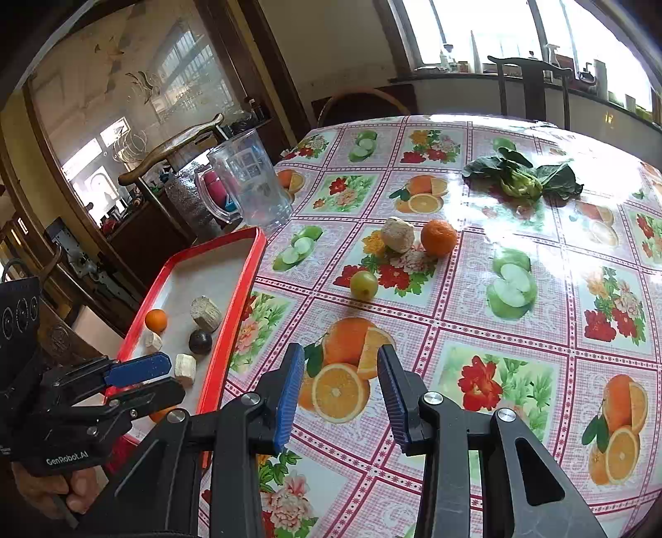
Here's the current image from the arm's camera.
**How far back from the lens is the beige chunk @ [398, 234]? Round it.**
0.24 meters

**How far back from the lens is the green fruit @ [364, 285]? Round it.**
0.22 meters

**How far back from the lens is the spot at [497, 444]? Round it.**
0.05 meters

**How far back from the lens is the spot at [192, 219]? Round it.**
0.70 meters

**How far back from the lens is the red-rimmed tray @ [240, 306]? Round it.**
0.26 meters

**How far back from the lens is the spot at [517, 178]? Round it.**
0.24 meters

